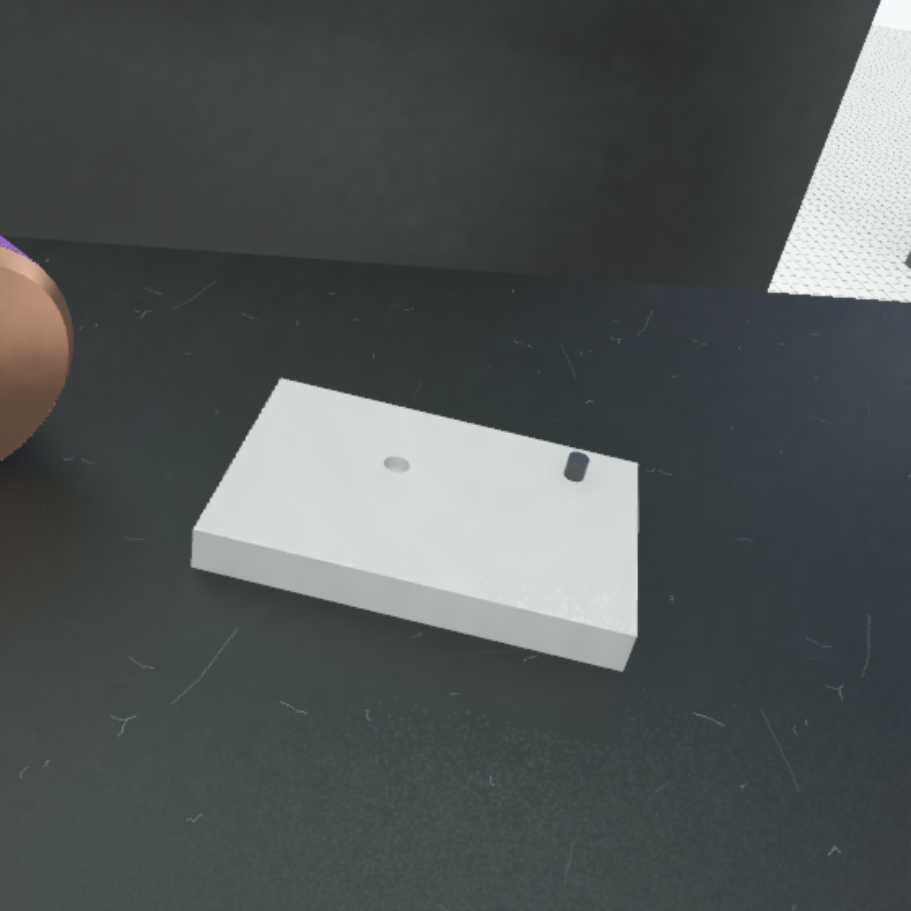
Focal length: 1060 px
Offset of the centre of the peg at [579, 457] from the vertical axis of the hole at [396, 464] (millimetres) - 57 millimeters
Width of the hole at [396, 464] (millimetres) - 8 millimeters
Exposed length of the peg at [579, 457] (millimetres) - 7 millimeters
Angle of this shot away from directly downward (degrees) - 55°
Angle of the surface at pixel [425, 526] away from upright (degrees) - 90°
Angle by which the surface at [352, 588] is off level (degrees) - 90°
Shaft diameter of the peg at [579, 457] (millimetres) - 7 millimeters
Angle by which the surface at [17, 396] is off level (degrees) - 90°
